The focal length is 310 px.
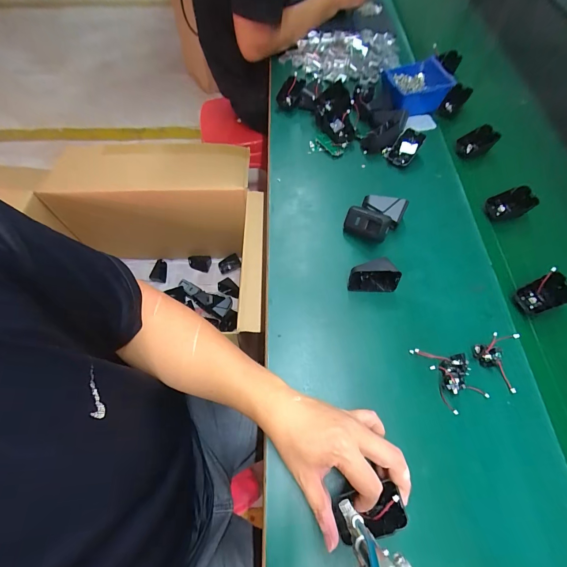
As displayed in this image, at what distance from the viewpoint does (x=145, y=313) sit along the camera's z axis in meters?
0.37

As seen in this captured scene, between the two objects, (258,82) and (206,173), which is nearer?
(258,82)

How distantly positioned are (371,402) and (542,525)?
0.21m

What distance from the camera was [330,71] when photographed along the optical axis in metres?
0.70

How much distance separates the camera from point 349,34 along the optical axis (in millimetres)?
742

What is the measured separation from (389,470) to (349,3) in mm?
936

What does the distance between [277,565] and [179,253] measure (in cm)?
78.2

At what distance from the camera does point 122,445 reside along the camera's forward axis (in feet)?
0.93

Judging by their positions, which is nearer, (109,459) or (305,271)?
(109,459)

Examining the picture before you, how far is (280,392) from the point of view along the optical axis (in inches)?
13.98

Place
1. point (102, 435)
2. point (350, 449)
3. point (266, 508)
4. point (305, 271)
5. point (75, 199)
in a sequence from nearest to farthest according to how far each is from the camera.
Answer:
point (102, 435) < point (350, 449) < point (266, 508) < point (305, 271) < point (75, 199)

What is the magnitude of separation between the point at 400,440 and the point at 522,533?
0.472 feet

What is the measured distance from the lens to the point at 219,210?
0.76 m

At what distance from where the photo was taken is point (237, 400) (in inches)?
13.94

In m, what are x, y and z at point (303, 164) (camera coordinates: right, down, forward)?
(0.038, -0.227, 0.591)

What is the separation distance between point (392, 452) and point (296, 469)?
0.330ft

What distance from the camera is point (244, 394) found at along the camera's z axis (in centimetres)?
34.9

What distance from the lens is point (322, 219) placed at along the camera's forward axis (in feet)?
1.75

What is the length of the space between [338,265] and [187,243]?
54.2 centimetres

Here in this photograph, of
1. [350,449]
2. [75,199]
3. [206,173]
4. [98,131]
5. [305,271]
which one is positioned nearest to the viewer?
[350,449]

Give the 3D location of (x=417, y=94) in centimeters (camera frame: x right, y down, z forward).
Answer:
(25.6, -35.9, 59.1)

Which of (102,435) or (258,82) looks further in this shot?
(258,82)

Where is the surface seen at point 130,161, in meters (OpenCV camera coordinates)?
(-0.432, -0.343, 0.876)
